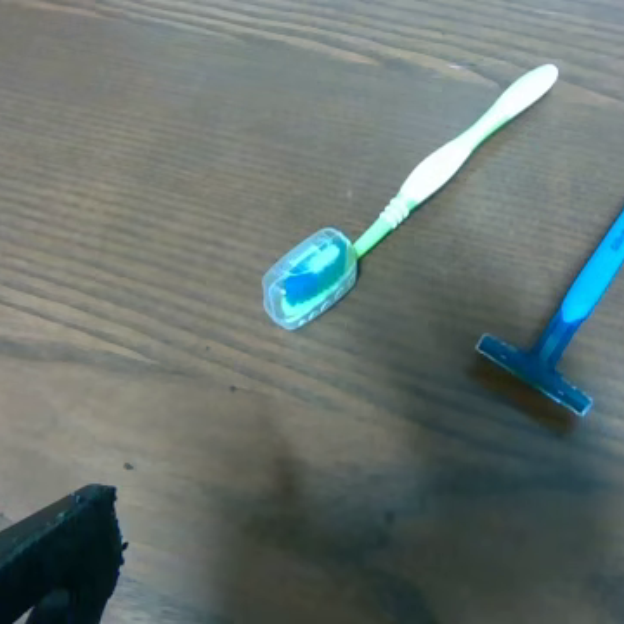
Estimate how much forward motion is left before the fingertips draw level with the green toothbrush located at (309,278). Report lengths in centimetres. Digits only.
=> 11.1
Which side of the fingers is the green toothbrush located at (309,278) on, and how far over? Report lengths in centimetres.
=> left by 2.3
